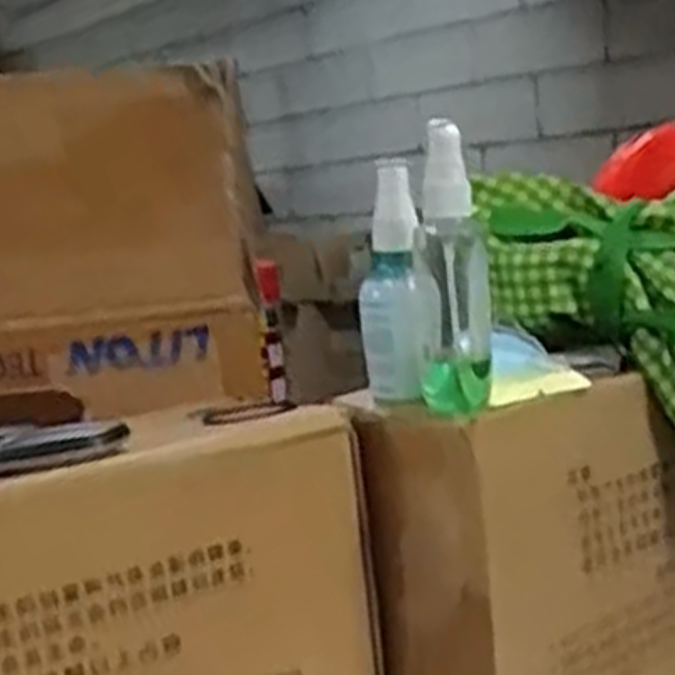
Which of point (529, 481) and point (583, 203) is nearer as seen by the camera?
point (529, 481)

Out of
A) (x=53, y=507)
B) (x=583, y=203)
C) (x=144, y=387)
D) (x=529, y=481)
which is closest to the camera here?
(x=53, y=507)

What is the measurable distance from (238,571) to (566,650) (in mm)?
172

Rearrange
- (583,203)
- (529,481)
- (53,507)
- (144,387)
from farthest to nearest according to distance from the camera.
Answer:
(144,387) → (583,203) → (529,481) → (53,507)

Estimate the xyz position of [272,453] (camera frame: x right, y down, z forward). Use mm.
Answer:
(-31, 55, 613)

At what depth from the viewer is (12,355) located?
0.805m

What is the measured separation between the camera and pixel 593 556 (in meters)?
0.656

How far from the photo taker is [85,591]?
0.559 meters

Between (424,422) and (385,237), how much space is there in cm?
9.8

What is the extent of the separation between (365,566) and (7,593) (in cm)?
18.2

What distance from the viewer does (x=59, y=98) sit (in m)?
0.828

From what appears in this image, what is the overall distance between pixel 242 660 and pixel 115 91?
1.300ft

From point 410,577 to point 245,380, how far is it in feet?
0.910

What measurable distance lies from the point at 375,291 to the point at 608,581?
0.192 meters

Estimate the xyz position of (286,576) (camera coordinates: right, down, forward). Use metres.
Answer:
(-0.025, 0.114, 0.622)

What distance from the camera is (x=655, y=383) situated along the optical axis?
67.8 cm

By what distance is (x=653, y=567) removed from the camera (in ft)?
2.267

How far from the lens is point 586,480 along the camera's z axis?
25.55 inches

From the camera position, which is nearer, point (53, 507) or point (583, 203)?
point (53, 507)

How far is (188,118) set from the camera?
2.768ft

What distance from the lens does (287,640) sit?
24.63 inches

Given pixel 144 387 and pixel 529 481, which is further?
pixel 144 387

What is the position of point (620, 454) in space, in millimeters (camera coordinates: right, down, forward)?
(145, 60, 664)
